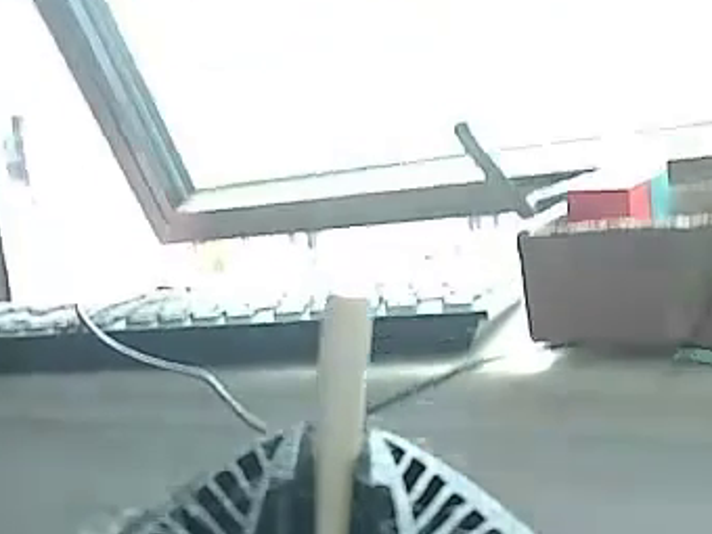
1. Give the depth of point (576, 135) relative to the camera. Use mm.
780 millimetres
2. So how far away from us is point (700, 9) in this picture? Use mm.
681 millimetres
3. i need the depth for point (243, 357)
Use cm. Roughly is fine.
48 centimetres
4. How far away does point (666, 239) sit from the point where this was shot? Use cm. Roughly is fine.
37 centimetres
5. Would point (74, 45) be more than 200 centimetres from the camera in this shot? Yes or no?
no
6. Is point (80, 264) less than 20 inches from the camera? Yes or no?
no
